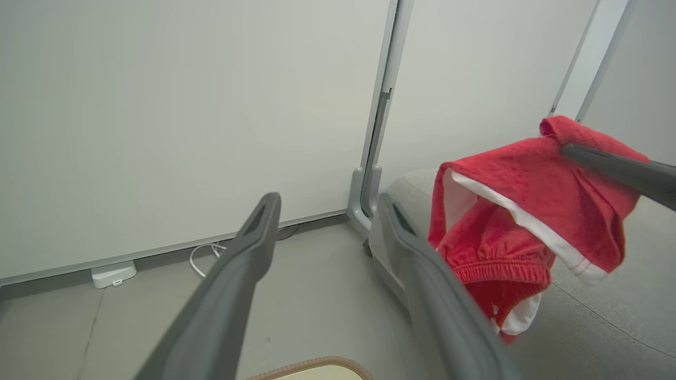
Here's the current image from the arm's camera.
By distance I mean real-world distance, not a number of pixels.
- Can you estimate how far the spot at pixel 112,272 is from the spot at pixel 391,133? Reply in plain English.
- They're about 88 cm apart.
- what is distance of the spot at pixel 487,245 to the camera
Reply in plain English.
- Around 21 cm.
- Estimate the distance from the camera to the spot at pixel 145,108. Reply in plain English.
- About 52 cm from the camera.
- Quick check: how far is the spot at pixel 145,108 from the spot at pixel 384,133? Reply in plain English.
- They're about 65 cm apart.
